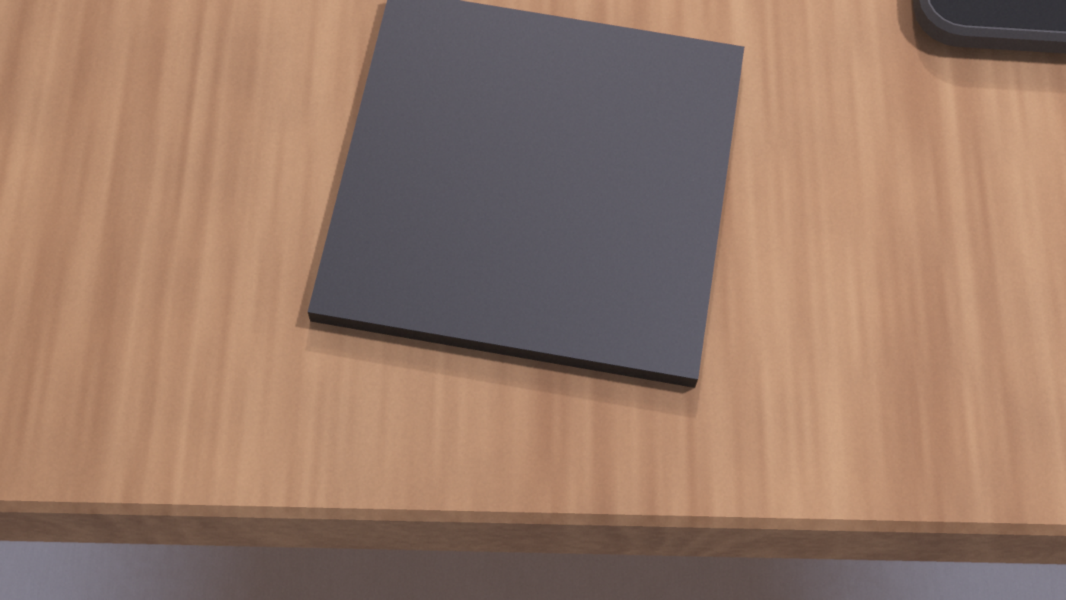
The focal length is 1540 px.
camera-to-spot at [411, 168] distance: 35.9 cm
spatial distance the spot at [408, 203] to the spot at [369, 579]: 87.9 cm
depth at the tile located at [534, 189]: 35.8 cm
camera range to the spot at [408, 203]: 35.6 cm
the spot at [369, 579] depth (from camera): 119.6 cm
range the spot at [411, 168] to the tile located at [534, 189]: 2.9 cm
